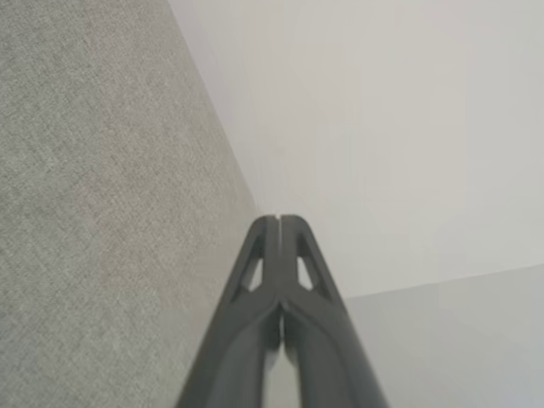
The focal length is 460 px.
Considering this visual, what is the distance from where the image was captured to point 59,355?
0.19 m

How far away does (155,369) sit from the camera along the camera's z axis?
24.7 centimetres

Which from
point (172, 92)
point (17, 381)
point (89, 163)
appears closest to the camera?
point (17, 381)

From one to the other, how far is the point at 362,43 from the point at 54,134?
0.34m

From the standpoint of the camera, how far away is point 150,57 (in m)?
0.35

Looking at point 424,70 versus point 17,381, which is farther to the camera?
point 424,70

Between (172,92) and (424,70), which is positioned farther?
(424,70)

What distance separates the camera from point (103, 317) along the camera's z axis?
0.22m

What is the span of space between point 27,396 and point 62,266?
53 millimetres

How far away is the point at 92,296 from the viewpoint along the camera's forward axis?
218mm

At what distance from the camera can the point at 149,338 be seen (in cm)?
24.8

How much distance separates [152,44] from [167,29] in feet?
0.16

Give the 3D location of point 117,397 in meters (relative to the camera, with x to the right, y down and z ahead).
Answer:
(-0.071, 0.089, 0.218)

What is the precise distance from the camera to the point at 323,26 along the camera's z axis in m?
0.47

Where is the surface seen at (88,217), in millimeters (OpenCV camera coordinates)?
(-89, 6, 227)

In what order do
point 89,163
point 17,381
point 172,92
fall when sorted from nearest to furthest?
1. point 17,381
2. point 89,163
3. point 172,92

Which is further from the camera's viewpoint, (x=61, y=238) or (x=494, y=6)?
(x=494, y=6)

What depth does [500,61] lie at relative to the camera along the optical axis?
0.45 m

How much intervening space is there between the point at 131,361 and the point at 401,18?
1.276 ft

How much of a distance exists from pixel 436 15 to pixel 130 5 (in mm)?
284

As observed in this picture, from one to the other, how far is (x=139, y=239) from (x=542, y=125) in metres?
0.44

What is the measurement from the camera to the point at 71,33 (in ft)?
0.84

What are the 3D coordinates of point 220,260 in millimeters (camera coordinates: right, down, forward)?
(-38, 43, 353)
